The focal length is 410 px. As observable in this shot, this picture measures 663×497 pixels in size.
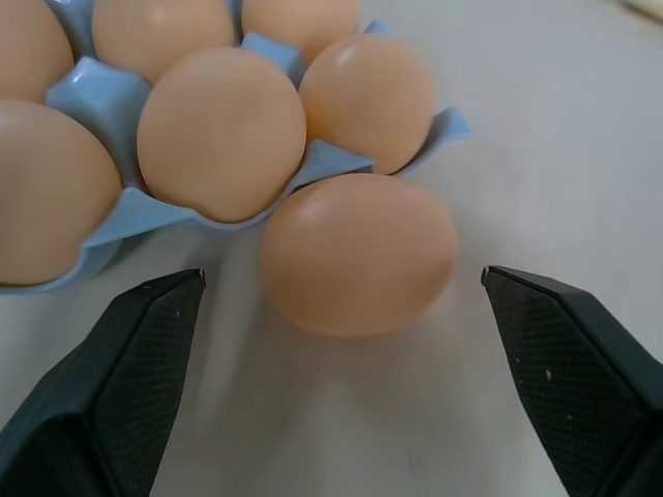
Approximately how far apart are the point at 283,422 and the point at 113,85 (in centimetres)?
9.6

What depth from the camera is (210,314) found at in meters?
0.108

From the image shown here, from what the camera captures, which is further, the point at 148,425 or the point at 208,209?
the point at 208,209

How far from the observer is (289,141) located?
0.099 m

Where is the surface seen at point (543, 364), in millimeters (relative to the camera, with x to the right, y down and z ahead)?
(40, 22, 75)

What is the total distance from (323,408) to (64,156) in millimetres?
82

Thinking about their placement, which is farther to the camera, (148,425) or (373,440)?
(373,440)

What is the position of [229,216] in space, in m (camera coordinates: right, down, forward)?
(-0.024, -0.008, 0.100)

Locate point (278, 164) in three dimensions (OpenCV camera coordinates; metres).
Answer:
(-0.012, -0.020, 0.098)

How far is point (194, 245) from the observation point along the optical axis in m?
0.116

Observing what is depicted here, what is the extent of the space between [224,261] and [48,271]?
0.136 ft

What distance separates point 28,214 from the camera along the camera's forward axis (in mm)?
81

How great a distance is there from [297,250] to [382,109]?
0.150ft

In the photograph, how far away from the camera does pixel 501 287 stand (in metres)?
0.091

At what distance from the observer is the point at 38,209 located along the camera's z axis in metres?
0.082

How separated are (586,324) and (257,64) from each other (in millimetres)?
87

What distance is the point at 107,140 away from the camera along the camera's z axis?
103 millimetres

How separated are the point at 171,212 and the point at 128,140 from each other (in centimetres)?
3.1

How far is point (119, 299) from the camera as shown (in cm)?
7.4

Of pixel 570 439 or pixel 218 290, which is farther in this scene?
pixel 218 290

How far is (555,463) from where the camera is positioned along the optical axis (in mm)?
72
